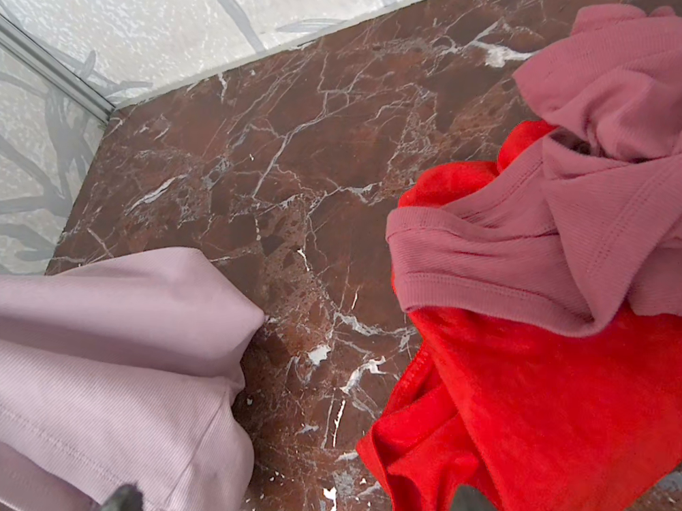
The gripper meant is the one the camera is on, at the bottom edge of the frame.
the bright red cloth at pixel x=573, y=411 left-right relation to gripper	right
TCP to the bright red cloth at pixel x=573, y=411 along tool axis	10.3 cm
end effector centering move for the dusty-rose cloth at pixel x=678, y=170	right: 18.5 cm, then up: 1.9 cm
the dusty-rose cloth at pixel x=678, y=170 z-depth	21.5 cm
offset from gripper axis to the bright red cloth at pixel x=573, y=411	right: 14.1 cm, then down: 8.3 cm
